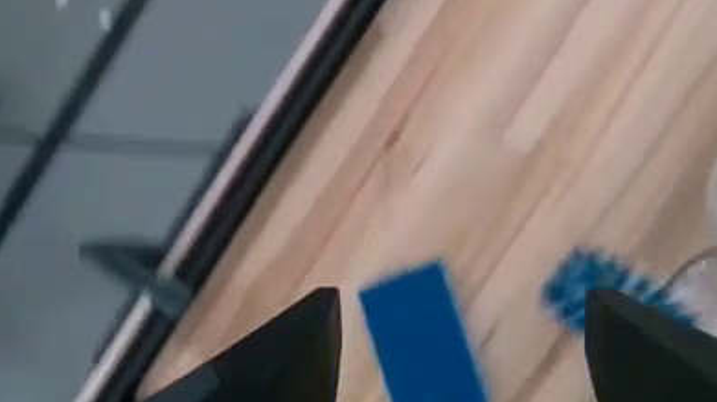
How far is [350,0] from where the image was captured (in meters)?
0.449

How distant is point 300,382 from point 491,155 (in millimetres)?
353

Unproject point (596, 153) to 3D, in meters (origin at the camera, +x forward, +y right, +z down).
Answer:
(0.390, 0.161, -0.032)

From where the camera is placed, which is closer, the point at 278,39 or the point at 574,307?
the point at 574,307

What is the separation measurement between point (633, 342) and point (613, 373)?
0.40 inches

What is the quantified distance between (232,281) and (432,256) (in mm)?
157

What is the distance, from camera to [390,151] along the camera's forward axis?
0.438 m

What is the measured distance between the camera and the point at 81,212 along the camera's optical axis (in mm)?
1570

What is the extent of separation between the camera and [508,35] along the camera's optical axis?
419 mm

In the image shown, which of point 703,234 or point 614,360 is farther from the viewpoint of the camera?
point 703,234

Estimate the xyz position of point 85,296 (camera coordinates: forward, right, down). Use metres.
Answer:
(1.537, -0.675, 0.239)

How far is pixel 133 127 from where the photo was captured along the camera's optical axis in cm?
155.1

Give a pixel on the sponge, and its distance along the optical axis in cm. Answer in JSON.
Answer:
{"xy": [423, 346], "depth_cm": 40.1}

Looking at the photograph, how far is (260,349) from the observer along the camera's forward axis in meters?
0.079

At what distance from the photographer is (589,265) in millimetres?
248

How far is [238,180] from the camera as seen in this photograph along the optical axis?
18.03 inches

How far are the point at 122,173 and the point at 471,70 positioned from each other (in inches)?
51.32

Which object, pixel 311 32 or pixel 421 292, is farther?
pixel 311 32
